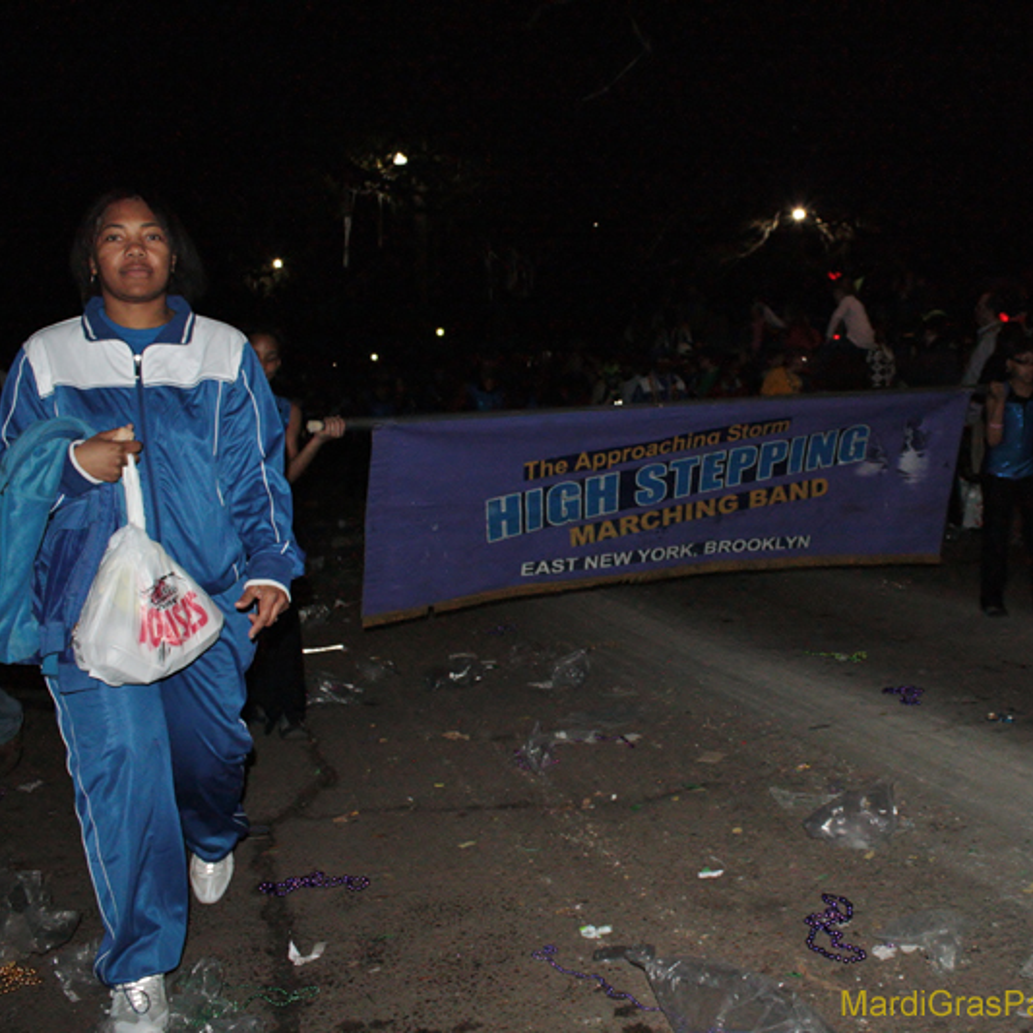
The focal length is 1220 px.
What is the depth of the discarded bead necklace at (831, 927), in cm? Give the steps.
Opposite edges: (835, 894), (835, 961)
True span: about 21.0 cm
Span in pixels = 961 - 894 = 67 px
Depth = focal length * true span / span in pixels = 1220 * 21.0 / 67 = 382.4 cm
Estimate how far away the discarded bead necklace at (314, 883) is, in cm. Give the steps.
Opposite edges: (257, 887), (369, 879)
True span: about 39.2 cm
Span in pixels = sqrt((369 - 257)^2 + (887 - 879)^2) = 112 px
Depth = focal length * true span / span in pixels = 1220 * 39.2 / 112 = 427.0 cm
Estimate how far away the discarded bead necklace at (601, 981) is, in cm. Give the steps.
Opposite edges: (540, 950), (651, 1011)
True span: about 36.7 cm
Span in pixels = sqrt((651 - 540)^2 + (1011 - 950)^2) = 127 px
Depth = focal length * true span / span in pixels = 1220 * 36.7 / 127 = 352.6 cm
